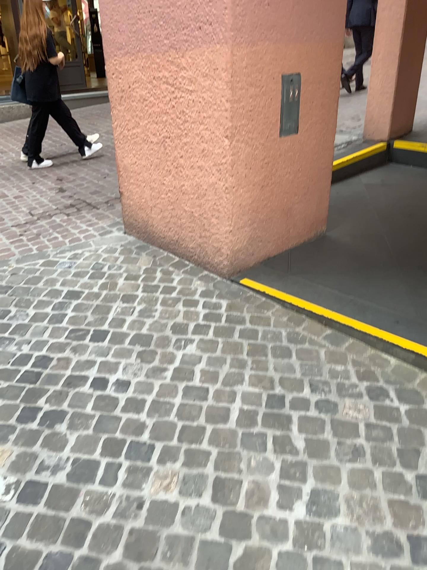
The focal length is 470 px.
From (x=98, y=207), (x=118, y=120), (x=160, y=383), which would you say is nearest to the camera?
(x=160, y=383)

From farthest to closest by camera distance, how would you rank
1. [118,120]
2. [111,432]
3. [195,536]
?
[118,120] > [111,432] > [195,536]

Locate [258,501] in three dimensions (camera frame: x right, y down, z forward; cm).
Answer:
(14, 71, 151)

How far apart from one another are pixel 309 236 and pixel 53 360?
1760 mm

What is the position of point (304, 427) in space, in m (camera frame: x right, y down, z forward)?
(0.34, 0.55, 1.75)

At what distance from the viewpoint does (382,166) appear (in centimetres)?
478

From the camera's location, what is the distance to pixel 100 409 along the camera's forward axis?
1.87m

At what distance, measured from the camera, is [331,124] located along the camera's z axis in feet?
9.22

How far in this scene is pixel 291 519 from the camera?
146cm

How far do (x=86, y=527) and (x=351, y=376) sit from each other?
1.15 metres

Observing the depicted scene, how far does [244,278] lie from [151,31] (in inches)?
54.0

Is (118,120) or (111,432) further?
(118,120)

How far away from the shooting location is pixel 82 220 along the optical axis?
3.51 m

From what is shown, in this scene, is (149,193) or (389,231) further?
(389,231)

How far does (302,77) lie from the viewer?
8.30ft

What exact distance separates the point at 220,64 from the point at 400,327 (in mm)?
1458

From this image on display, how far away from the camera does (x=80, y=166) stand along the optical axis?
4.96 meters

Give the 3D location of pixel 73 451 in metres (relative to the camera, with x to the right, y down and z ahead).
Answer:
(-0.50, 0.62, 1.70)

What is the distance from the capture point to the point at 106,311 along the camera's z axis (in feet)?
7.97

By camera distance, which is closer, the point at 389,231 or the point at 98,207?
the point at 389,231

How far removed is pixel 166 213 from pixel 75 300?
736 millimetres

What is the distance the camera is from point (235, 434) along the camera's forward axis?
5.70ft

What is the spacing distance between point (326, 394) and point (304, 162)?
4.76 feet
